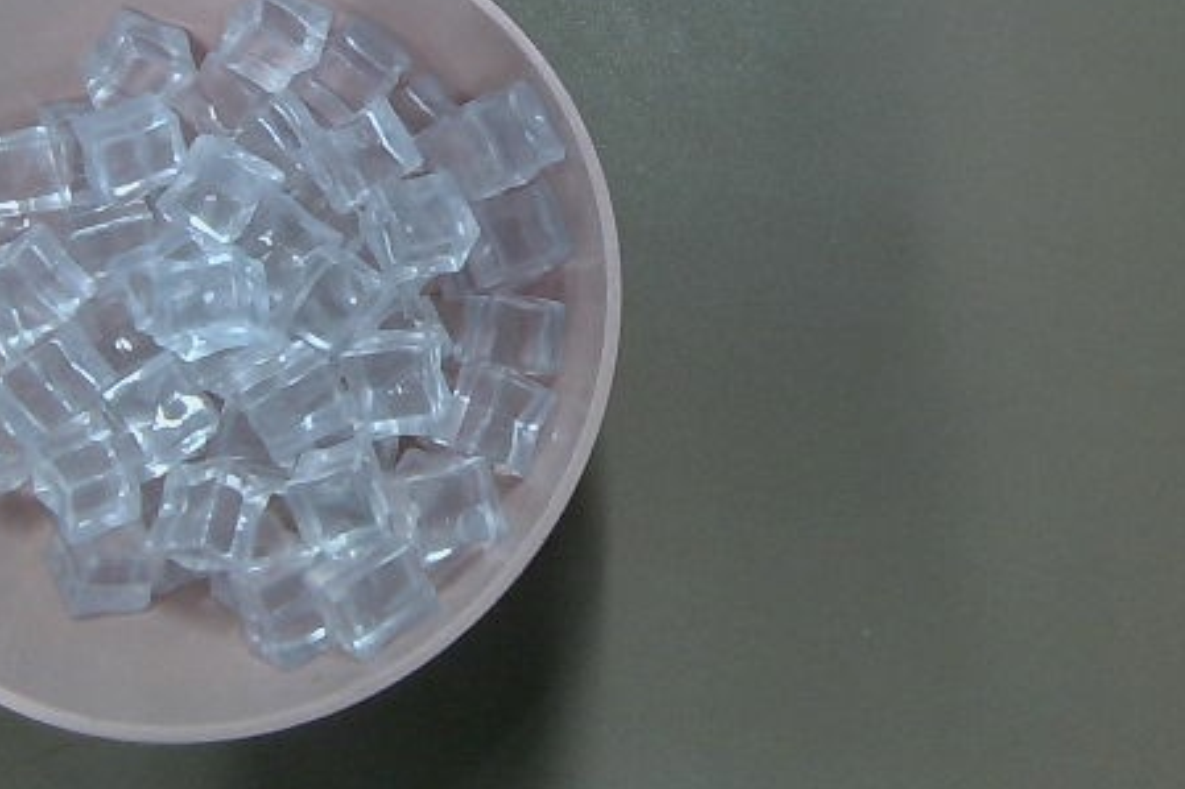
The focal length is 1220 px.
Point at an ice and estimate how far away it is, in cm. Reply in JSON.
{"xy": [146, 56], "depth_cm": 34.1}
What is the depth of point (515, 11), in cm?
40.7
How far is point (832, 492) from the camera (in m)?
0.371
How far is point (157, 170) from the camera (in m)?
0.335
